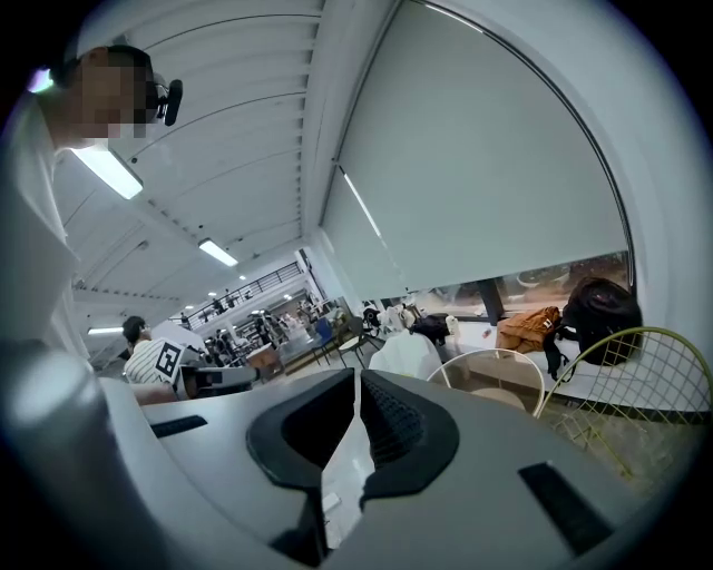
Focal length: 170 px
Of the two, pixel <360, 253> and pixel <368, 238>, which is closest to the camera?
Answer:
Closer: pixel <368, 238>
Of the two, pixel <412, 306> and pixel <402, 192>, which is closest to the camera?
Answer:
Closer: pixel <402, 192>
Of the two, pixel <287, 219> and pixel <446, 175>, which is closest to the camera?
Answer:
Closer: pixel <446, 175>
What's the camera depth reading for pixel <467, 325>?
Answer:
I'd estimate 127 cm.
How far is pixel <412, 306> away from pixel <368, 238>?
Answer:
I'd say 100 cm.
